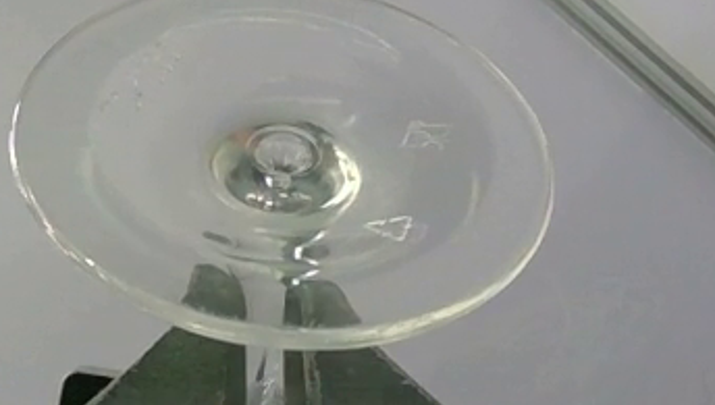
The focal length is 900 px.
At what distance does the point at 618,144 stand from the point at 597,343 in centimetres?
20.0

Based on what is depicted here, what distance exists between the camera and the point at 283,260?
109 millimetres

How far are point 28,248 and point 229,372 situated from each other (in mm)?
702

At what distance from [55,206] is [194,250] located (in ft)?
0.06

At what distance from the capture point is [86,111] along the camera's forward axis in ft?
0.39

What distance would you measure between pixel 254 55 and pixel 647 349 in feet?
2.55

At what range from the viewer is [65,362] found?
722mm

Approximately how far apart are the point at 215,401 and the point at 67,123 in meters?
0.05

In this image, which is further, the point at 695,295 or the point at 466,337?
the point at 695,295

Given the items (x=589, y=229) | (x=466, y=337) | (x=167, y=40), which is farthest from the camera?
(x=589, y=229)

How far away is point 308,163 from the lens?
119 millimetres

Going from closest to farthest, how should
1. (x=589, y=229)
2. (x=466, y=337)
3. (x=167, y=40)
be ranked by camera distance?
(x=167, y=40) → (x=466, y=337) → (x=589, y=229)

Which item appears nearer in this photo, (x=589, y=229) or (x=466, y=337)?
(x=466, y=337)

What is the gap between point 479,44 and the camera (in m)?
0.90

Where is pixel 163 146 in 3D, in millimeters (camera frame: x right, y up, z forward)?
(-26, 7, 117)

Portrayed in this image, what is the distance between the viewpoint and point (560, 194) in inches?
34.24

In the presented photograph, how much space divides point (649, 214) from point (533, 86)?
0.17 m

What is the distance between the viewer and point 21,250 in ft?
2.43

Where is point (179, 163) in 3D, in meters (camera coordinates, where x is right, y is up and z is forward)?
(-0.023, 0.005, 0.116)

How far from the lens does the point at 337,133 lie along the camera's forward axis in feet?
0.40

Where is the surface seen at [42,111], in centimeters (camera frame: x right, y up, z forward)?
(-4.2, 1.2, 11.6)

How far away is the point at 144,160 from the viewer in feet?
0.38
